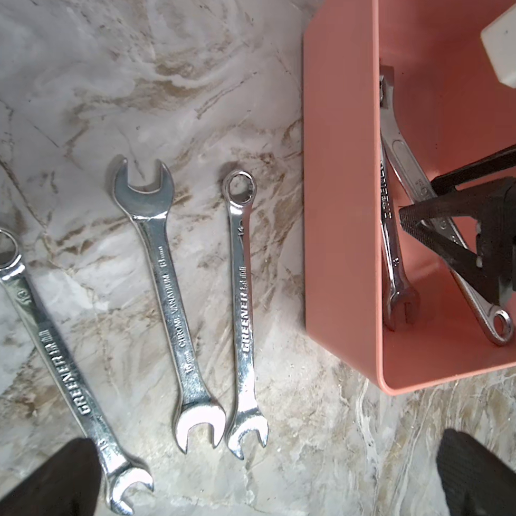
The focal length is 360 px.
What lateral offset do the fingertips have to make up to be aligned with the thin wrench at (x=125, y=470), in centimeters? left: 8.3 centimeters
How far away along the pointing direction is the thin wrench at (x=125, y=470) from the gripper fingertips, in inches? 2.7 inches
